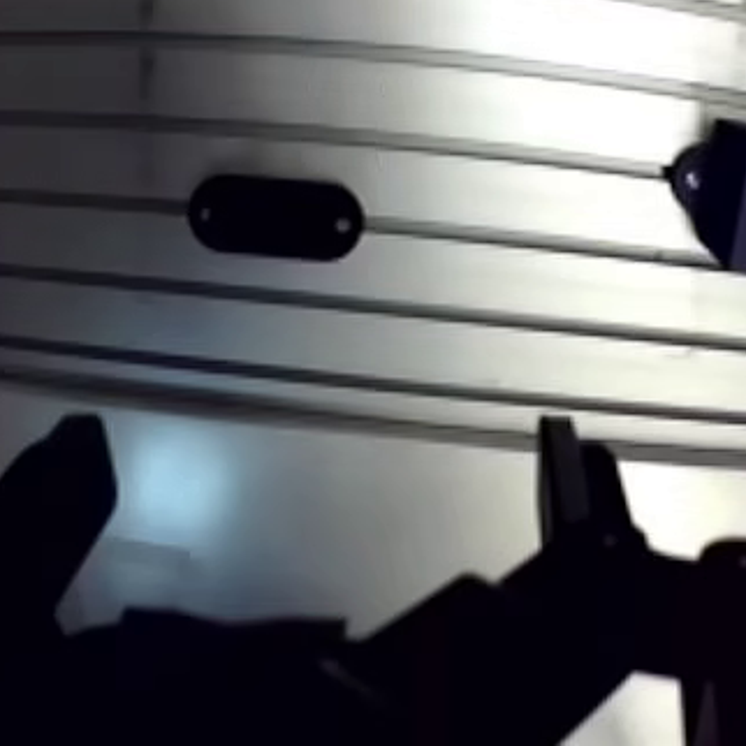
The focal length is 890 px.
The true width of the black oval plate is 0.044 m.
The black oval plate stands 0.022 m high.
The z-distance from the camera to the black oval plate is 0.494 m.
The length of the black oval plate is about 0.103 m.
